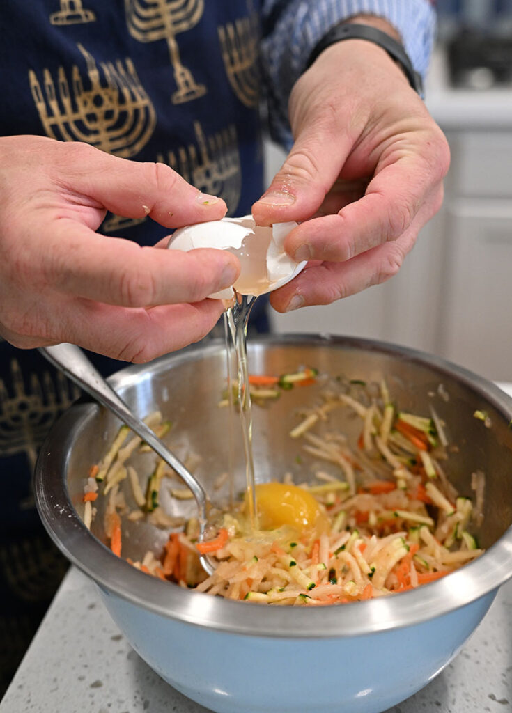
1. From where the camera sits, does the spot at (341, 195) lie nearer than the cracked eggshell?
no
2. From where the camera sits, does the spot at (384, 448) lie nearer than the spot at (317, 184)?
no
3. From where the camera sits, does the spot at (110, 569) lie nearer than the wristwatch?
yes
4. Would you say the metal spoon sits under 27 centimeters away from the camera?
no
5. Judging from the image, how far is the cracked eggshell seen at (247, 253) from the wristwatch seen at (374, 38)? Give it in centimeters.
19.4 centimeters
